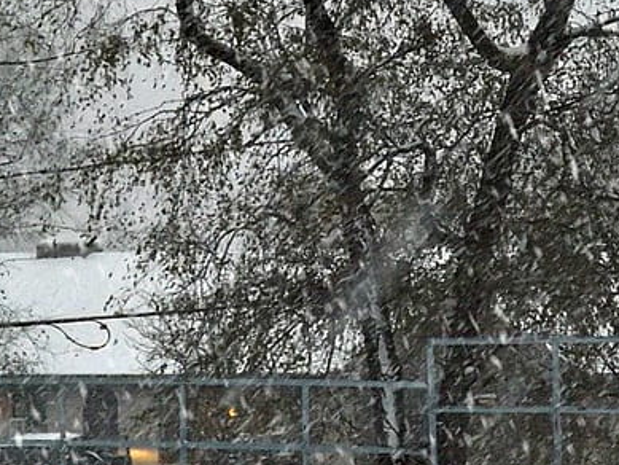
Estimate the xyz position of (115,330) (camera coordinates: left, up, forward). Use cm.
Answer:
(519, -261, 4354)

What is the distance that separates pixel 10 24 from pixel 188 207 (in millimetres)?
3025

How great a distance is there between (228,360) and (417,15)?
403 centimetres

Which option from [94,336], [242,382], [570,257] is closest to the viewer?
[242,382]

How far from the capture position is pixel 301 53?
53.2 feet

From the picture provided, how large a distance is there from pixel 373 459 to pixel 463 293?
4.39m

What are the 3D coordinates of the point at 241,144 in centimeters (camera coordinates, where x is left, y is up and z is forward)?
(70, 90, 1650)

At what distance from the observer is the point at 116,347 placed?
44259mm

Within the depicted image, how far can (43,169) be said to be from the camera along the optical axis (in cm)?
1968

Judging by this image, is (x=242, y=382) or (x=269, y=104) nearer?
(x=242, y=382)

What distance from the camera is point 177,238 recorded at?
54.9 feet

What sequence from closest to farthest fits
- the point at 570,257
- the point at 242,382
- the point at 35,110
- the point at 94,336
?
1. the point at 242,382
2. the point at 570,257
3. the point at 35,110
4. the point at 94,336

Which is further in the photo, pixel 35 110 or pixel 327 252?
pixel 35 110

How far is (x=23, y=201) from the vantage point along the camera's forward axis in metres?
22.0

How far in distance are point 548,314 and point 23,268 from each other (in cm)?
3298

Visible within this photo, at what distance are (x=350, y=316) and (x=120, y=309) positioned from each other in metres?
3.89

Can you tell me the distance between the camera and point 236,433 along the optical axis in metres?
17.8

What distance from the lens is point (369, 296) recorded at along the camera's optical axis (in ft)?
53.8

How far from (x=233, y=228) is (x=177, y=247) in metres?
0.61

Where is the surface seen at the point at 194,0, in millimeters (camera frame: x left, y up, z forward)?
(1183, 2390, 16677)

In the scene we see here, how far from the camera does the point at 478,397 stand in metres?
17.3

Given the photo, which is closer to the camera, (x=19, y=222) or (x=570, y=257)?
(x=570, y=257)

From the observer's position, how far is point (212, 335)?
17.0 meters
